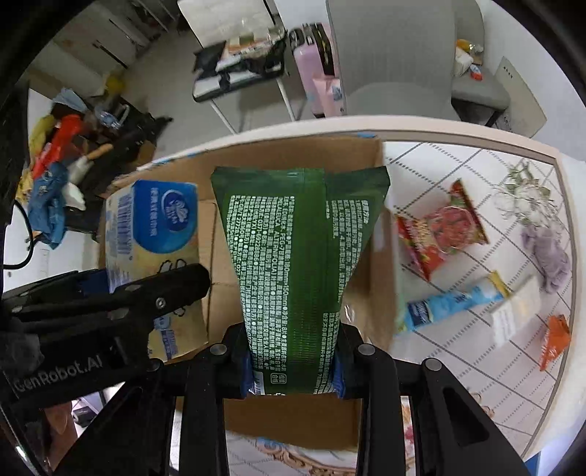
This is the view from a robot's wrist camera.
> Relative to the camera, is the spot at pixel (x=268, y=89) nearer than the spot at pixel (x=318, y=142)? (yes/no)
no
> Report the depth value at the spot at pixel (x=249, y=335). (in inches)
3.1 inches
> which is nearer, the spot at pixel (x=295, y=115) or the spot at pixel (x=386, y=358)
the spot at pixel (x=386, y=358)
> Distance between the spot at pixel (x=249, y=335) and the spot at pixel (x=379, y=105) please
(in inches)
27.5 inches
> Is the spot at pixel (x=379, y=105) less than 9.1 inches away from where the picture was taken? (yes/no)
no
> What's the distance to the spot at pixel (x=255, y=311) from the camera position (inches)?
3.1 inches
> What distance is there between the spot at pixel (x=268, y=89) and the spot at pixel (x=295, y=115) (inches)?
13.1 inches
